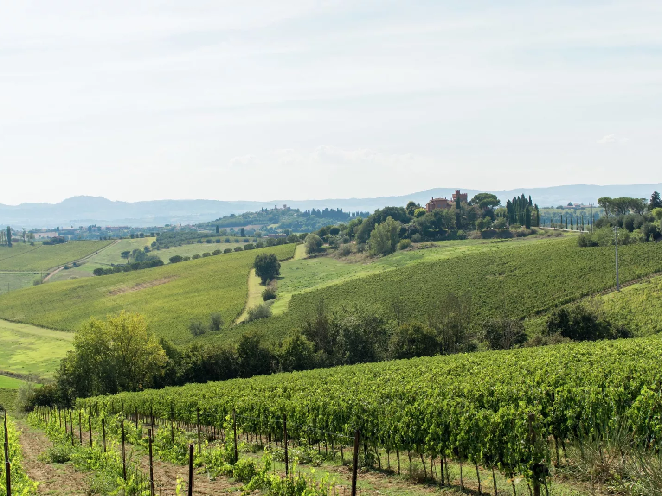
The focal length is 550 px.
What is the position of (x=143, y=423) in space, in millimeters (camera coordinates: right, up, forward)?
(-10589, -9926, 30818)

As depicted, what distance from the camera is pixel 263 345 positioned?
180 ft

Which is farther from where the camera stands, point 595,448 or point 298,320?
point 298,320

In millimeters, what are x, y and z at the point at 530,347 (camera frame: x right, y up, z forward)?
(14064, -7052, 39264)

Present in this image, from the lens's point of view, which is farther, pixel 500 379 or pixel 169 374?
pixel 169 374

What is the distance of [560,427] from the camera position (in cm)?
1462

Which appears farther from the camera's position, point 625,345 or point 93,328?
point 93,328

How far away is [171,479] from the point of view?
1462 cm

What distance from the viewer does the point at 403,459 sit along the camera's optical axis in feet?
56.7

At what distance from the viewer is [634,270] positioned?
63.3 metres

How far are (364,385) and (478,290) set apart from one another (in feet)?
164

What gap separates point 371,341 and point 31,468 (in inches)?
1704

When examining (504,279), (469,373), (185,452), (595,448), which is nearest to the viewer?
(595,448)

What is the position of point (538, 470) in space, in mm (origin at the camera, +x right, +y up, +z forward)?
(3960, -4265, 10663)

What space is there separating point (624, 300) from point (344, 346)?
2756 centimetres

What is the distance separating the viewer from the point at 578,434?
14.4m

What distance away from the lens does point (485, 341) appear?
52.9 meters

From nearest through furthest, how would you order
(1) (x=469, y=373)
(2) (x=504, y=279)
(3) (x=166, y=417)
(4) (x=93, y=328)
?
(1) (x=469, y=373) → (3) (x=166, y=417) → (4) (x=93, y=328) → (2) (x=504, y=279)

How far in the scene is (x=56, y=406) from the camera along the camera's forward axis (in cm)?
4728

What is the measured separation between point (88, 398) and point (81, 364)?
9.91 m

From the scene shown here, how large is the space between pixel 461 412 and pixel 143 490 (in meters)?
8.12

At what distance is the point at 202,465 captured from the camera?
54.4 feet

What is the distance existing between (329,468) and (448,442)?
12.7 feet
